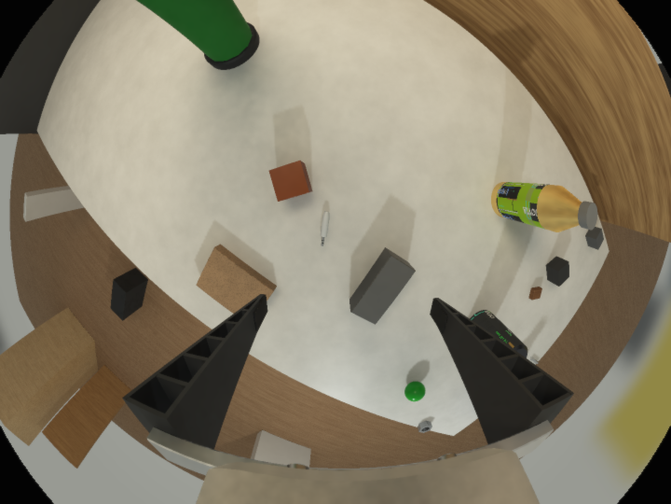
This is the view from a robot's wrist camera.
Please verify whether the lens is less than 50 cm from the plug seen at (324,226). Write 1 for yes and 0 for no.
1
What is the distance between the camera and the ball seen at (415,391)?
37.2 cm.
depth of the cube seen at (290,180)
26.9 cm.
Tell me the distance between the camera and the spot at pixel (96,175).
29.3 cm.
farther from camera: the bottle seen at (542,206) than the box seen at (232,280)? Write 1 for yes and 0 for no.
0
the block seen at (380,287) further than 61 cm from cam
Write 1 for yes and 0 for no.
0
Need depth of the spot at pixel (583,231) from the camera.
31.8 cm.
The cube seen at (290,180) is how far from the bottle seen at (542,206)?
31.0 cm.
